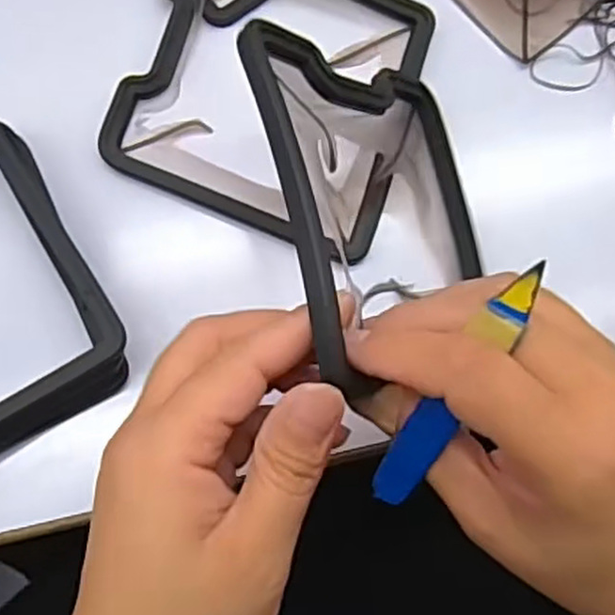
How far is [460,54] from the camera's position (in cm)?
39.1

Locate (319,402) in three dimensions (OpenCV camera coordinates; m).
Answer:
(0.003, 0.027, 0.220)

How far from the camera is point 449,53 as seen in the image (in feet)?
1.281

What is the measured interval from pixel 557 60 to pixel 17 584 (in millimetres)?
347

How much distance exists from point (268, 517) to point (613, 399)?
104 millimetres

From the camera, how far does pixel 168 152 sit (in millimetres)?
369

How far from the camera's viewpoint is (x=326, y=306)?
0.775 ft

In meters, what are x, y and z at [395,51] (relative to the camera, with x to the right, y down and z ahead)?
(0.045, -0.135, 0.386)

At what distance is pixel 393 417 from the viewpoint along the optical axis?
255 millimetres

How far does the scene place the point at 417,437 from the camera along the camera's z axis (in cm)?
25.3

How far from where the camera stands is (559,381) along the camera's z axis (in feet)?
0.727

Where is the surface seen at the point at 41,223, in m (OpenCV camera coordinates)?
(-0.124, -0.040, 0.337)

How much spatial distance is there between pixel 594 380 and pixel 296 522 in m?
0.096

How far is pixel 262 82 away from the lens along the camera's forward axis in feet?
0.841

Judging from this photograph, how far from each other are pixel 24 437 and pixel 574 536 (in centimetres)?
22.2

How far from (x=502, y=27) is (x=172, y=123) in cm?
18.2

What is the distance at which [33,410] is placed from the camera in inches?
12.37
